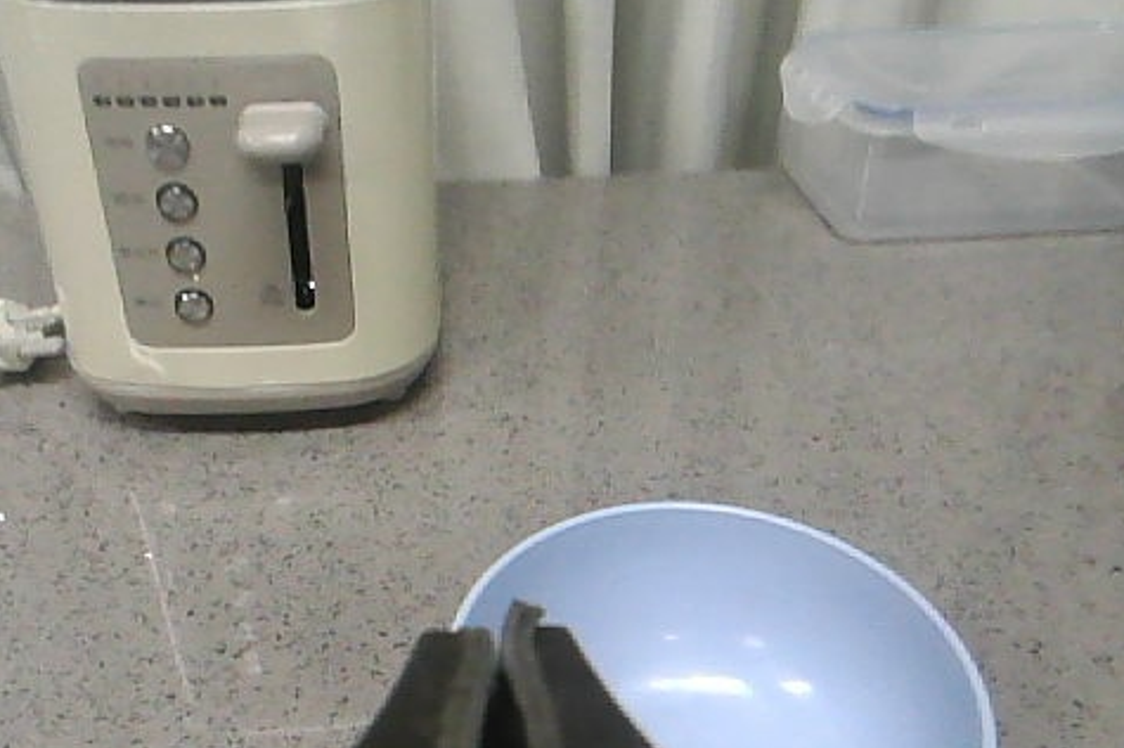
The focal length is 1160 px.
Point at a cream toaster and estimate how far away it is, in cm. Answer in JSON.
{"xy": [218, 159], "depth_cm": 39.2}
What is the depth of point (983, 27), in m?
0.666
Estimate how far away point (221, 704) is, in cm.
35.4
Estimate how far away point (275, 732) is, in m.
0.346
